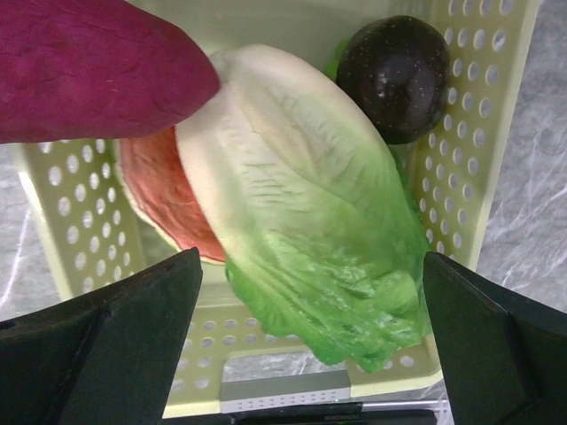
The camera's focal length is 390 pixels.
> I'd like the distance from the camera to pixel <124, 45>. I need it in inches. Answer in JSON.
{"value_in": 5.1}
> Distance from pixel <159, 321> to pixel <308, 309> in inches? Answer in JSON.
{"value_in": 3.4}
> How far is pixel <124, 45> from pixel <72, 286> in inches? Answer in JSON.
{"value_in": 4.6}
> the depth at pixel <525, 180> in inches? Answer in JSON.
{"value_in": 10.7}
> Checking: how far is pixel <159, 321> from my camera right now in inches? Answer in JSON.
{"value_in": 4.6}
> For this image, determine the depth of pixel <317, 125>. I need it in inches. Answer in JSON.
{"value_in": 6.6}
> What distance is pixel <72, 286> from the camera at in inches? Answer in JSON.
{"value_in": 7.5}
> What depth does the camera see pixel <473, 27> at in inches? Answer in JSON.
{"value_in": 7.0}
